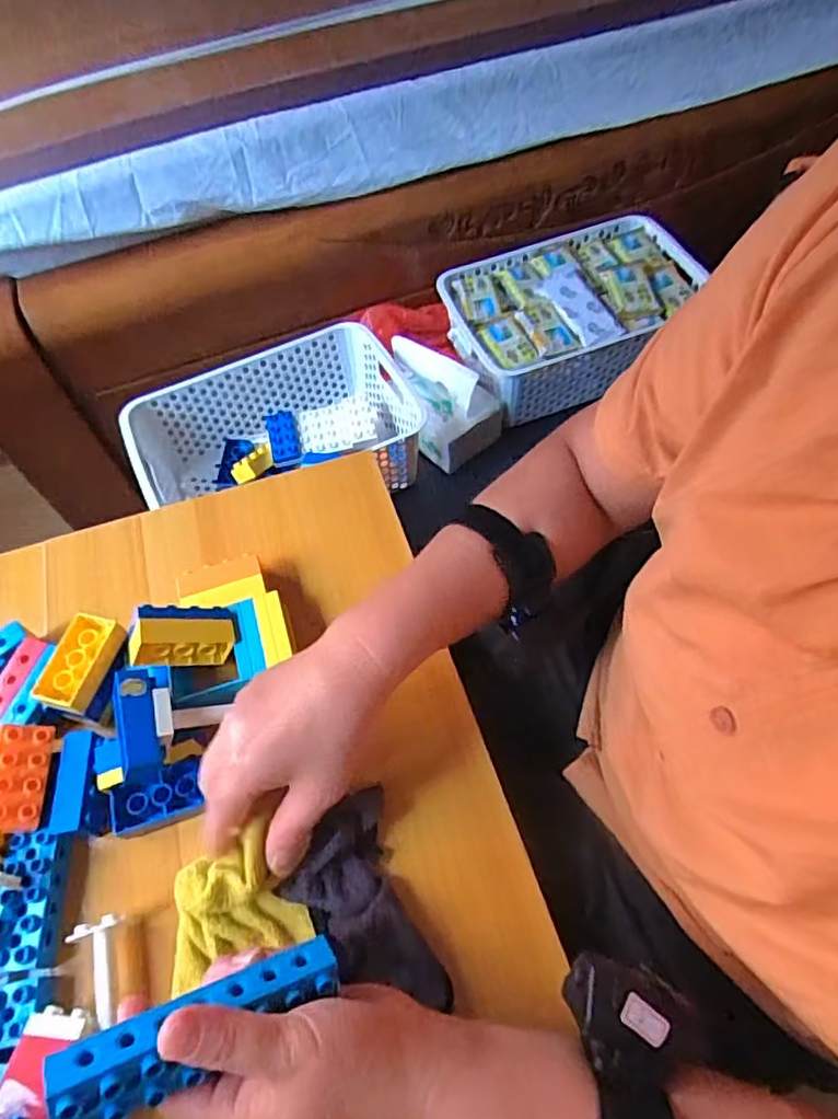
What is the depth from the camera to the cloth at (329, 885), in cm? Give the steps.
Edge pixels: (170, 988), (453, 988)
Real size across the view ~ 16.4 cm
Apparent size = 453 - 170 = 283 px
Focal length ~ 640 px
Depth = focal length * real size / apparent size = 640 * 16.4 / 283 = 37.1 cm
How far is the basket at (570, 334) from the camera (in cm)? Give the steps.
Edge pixels: (457, 355), (707, 274)
Real size across the view ~ 33.9 cm
Apparent size = sqrt((707 - 457)**2 + (355 - 274)**2) = 263 px
Depth = focal length * real size / apparent size = 640 * 33.9 / 263 = 82.5 cm
